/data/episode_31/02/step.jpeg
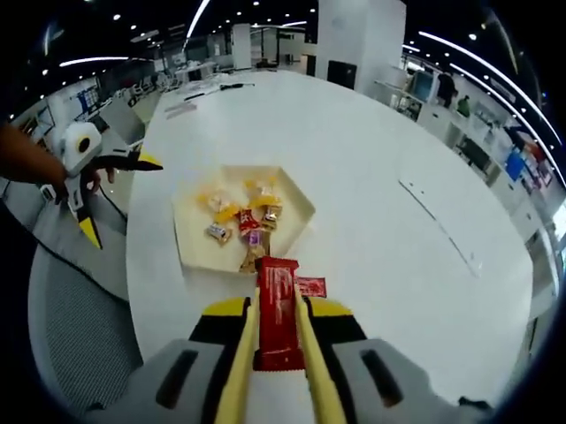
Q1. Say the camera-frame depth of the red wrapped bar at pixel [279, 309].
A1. 12.2cm

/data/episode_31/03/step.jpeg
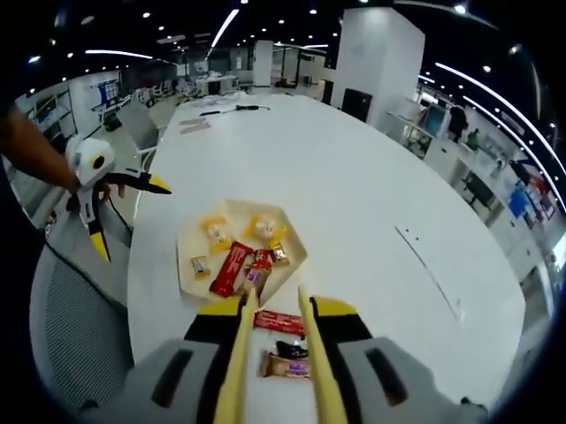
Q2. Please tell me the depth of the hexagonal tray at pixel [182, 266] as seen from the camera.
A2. 24.9cm

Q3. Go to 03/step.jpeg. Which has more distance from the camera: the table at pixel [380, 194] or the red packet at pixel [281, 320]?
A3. The table

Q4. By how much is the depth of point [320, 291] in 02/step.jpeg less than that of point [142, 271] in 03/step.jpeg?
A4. 5.0cm

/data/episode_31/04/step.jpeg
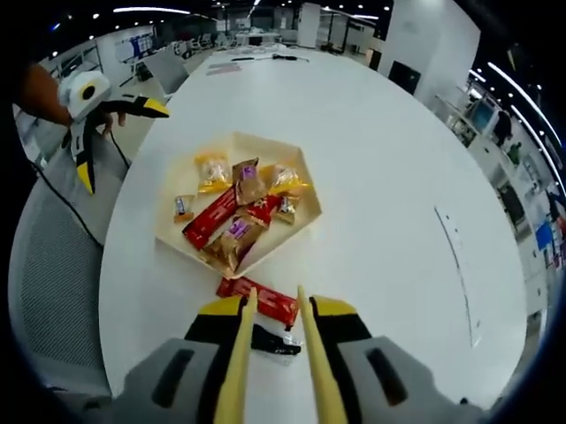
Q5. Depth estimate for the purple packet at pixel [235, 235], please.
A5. 17.5cm

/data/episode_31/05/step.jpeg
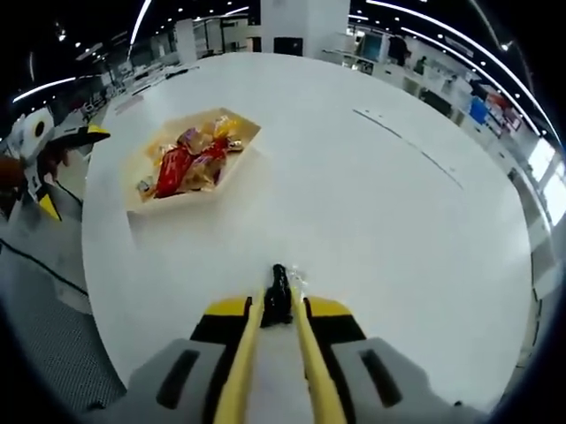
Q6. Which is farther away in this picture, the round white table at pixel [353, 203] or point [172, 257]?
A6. The round white table at pixel [353, 203]

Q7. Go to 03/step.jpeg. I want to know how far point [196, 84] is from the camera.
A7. 385.9cm

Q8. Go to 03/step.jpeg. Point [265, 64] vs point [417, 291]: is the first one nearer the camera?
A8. No

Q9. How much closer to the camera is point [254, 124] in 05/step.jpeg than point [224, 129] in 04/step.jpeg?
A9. 10.2cm

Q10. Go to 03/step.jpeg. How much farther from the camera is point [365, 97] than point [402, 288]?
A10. 174.4cm

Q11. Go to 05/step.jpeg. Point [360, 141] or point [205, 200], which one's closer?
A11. Point [205, 200]

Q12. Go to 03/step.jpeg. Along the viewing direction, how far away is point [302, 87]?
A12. 484.8cm

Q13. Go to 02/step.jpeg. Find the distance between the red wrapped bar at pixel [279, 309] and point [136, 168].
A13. 31.2cm

